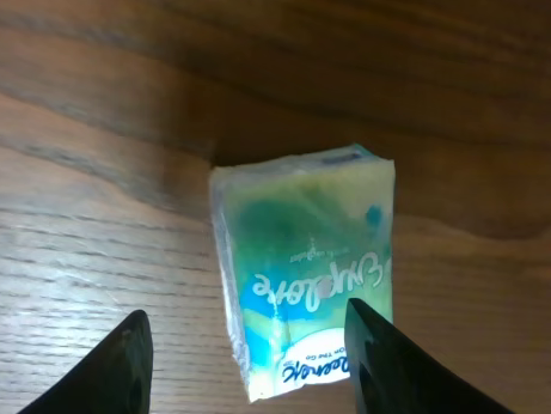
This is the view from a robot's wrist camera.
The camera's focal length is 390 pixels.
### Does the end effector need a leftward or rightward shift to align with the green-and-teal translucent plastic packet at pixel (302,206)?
right

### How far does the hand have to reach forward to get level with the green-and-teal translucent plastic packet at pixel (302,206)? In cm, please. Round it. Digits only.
3

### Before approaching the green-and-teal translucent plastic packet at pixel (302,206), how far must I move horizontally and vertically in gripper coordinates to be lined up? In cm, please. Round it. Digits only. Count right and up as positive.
(2, 2)

